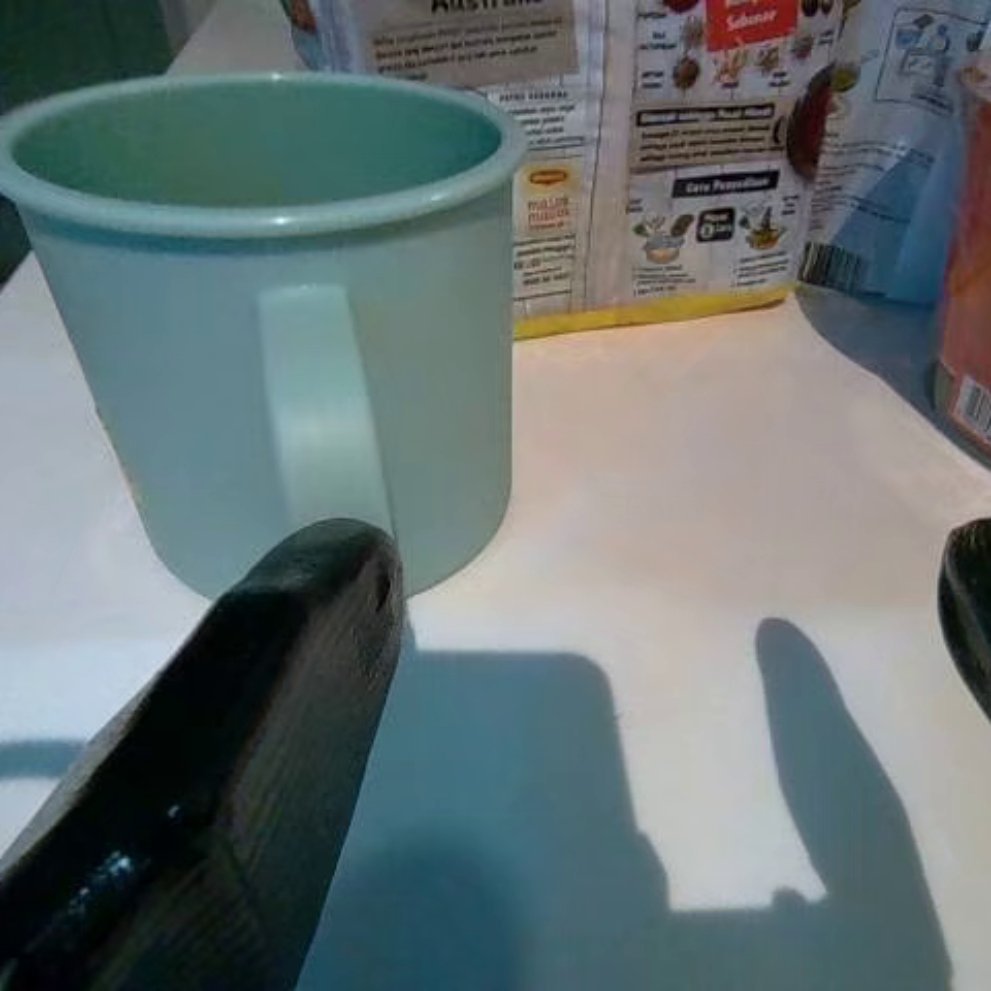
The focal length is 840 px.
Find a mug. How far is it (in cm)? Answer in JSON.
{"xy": [263, 312], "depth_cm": 11.2}
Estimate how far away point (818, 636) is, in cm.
15.8
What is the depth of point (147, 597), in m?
0.156
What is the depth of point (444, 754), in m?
0.134
